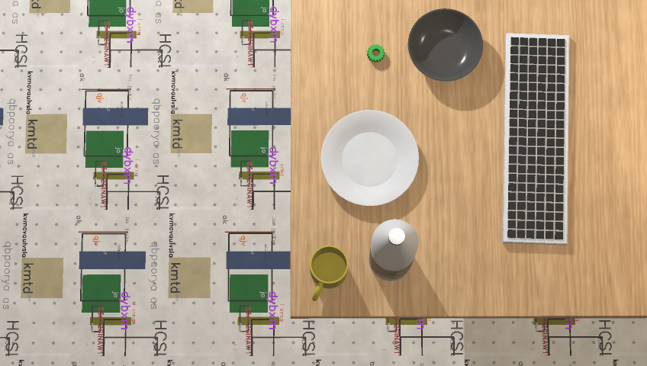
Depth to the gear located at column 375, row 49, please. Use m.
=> Depth: 3.54 m.
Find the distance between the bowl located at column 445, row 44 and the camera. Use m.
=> Maybe 3.55 m.
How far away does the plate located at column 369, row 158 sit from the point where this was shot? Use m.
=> That's 3.51 m.
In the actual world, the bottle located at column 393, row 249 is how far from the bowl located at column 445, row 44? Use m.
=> The distance is about 0.55 m.
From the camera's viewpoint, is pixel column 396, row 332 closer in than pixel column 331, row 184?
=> No.
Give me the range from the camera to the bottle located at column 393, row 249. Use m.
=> Looks like 3.20 m.
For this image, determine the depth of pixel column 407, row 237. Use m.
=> Roughly 3.21 m.
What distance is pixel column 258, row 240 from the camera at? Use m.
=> Estimated at 4.22 m.
